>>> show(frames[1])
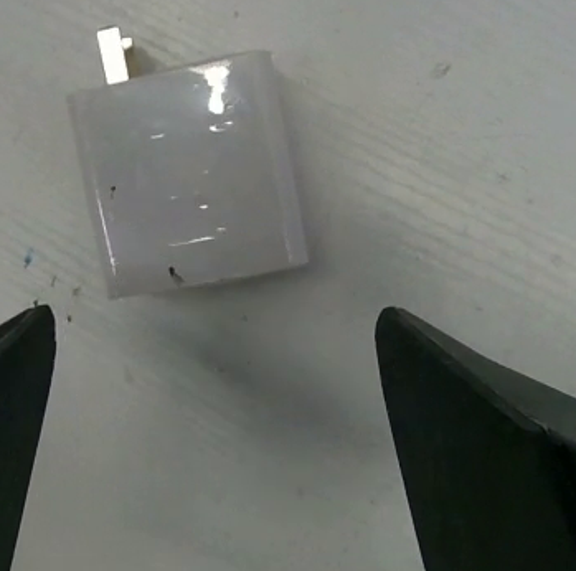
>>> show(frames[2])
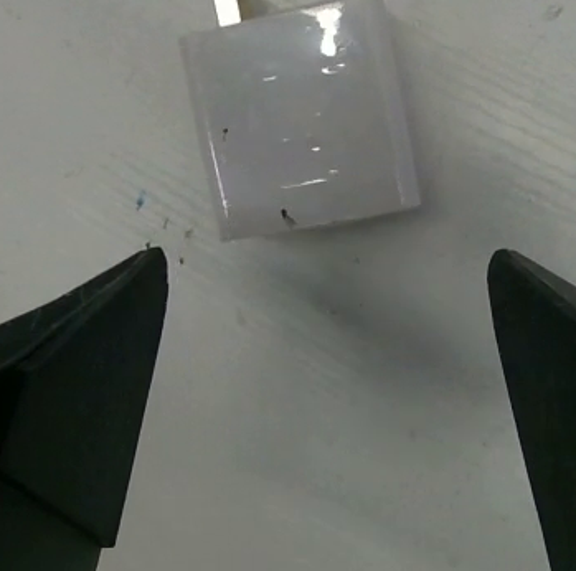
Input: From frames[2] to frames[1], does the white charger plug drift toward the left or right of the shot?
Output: left
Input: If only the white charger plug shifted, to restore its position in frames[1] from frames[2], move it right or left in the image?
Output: left
